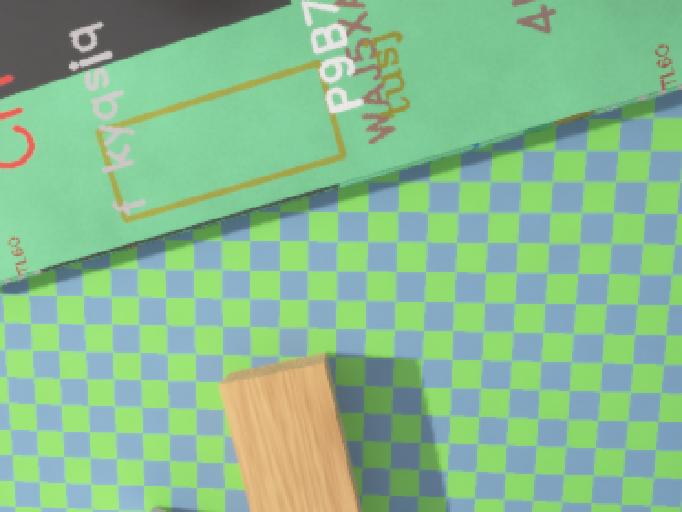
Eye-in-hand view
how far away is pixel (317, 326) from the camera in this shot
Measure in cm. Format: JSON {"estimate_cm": 20.7}
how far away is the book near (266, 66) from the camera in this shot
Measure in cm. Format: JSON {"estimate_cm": 19.4}
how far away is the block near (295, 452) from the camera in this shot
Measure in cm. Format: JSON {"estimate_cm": 19.2}
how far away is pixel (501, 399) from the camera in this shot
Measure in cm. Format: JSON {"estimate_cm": 20.7}
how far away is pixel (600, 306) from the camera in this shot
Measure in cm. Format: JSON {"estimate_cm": 20.5}
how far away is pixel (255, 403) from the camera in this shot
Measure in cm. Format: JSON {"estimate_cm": 19.1}
